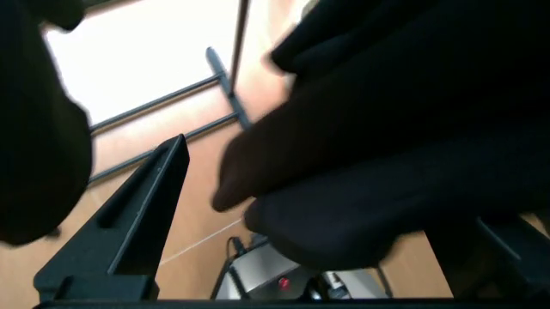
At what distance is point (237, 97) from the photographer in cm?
108.7

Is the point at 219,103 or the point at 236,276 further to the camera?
the point at 219,103

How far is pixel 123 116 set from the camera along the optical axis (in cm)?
100.8

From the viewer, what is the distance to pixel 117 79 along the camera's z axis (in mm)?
1026

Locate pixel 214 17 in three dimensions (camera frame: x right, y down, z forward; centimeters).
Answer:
(-22.5, -55.2, 112.8)

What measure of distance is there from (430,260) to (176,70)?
129.8 cm

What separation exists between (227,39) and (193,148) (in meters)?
0.46

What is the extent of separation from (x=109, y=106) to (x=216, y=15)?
54.2 cm

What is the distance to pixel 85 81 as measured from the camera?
1004mm

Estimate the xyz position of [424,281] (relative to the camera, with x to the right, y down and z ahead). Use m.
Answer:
(0.643, 0.530, 1.165)

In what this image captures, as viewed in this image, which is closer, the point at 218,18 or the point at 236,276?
the point at 236,276

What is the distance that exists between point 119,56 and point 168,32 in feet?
0.66

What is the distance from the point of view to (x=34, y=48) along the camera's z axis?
29.5cm

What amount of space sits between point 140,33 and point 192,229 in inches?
30.01

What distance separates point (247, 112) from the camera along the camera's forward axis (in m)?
1.11

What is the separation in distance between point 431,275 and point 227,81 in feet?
3.82

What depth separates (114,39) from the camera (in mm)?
1040

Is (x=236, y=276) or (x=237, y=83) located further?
(x=237, y=83)

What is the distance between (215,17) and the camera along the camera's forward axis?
112.9 centimetres

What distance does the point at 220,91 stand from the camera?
1.10 metres

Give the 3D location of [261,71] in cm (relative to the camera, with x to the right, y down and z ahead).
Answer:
(-3.6, -33.9, 114.9)
